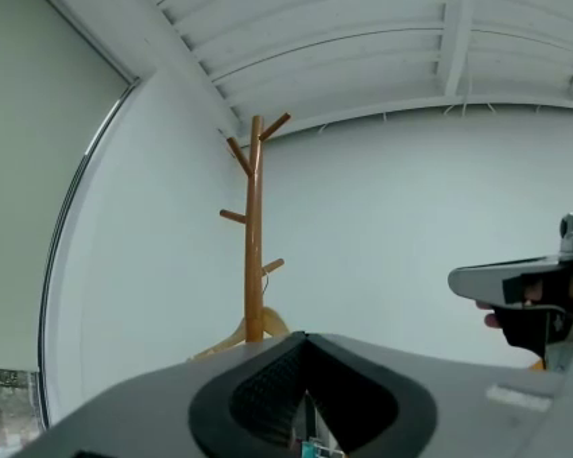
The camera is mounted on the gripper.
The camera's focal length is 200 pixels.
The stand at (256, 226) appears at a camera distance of 39.2 cm.
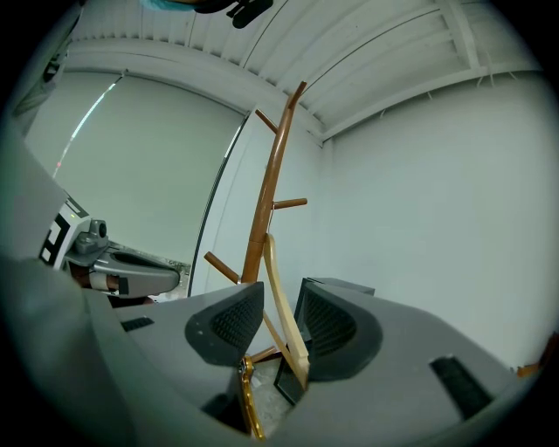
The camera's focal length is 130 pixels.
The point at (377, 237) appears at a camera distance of 90.9 cm.
